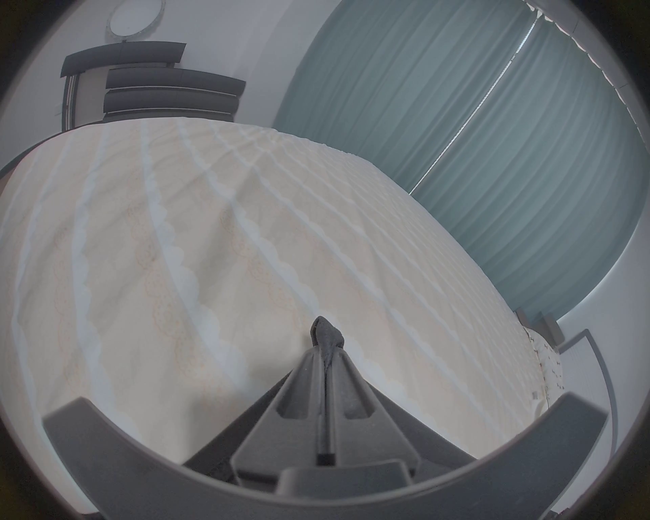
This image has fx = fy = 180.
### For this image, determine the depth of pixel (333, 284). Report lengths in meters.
0.175 meters.

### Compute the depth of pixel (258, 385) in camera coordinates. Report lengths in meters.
0.089 meters.

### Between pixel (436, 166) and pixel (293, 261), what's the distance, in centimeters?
137.7 centimeters.

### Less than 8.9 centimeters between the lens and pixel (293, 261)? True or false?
False.

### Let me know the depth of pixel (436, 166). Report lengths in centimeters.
103.6 centimeters.

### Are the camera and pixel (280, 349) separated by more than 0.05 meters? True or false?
True.

